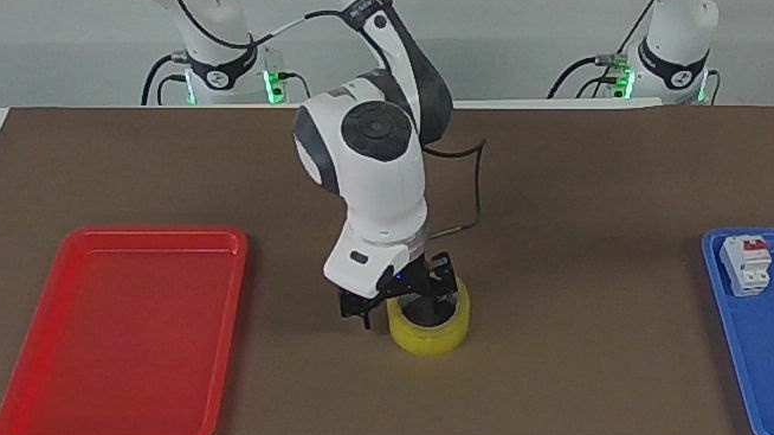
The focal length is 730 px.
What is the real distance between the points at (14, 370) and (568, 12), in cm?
146.8
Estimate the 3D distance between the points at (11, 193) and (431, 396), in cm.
72.9
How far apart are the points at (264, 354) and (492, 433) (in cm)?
31.9
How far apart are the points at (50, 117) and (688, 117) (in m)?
1.072
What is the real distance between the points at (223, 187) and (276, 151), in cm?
10.6
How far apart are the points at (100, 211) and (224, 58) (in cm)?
34.1
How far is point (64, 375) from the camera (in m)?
0.941
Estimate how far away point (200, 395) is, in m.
0.925
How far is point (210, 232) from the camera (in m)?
1.055
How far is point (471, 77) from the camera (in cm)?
201.8
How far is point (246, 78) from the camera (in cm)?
130.5
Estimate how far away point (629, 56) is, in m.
1.410
